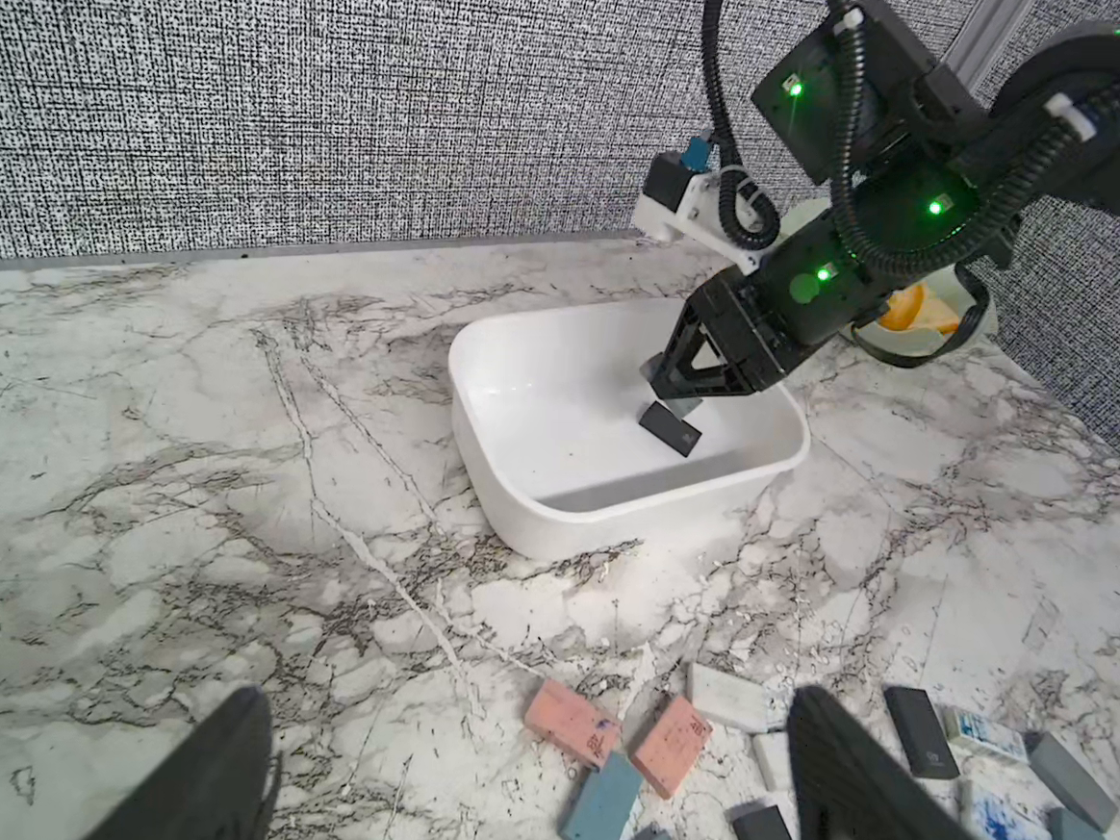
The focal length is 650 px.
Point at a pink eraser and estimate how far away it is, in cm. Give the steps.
Location: (666, 754)
Opposite edges: (648, 781), (697, 713)
Span in the image = √((697 − 648)² + (781 − 713)²) = 84 px
Actual span ≈ 4.2 cm
Distance from the camera = focal length × actual span / span in the image = 650 × 4.2 / 84 = 32.5 cm
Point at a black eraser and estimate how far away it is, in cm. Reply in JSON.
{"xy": [910, 706], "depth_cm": 38.3}
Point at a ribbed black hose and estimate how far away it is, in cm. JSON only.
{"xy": [852, 64], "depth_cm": 28.5}
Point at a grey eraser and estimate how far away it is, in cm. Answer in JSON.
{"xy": [1070, 782], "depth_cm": 37.4}
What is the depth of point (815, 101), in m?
0.301
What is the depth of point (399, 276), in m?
0.553
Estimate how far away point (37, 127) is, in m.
0.454
